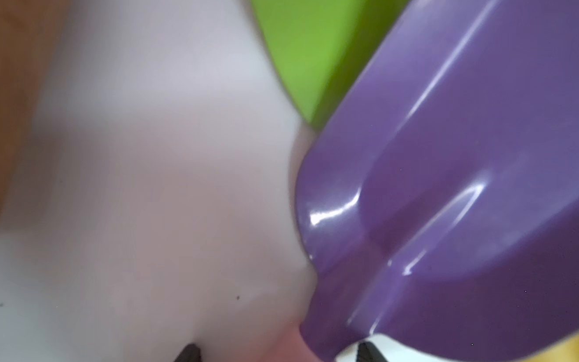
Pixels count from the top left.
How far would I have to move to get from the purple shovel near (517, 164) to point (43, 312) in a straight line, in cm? Approximately 13.0 centimetres.
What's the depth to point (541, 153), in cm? Approximately 6.6 centimetres.
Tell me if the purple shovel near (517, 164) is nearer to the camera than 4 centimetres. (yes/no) No.
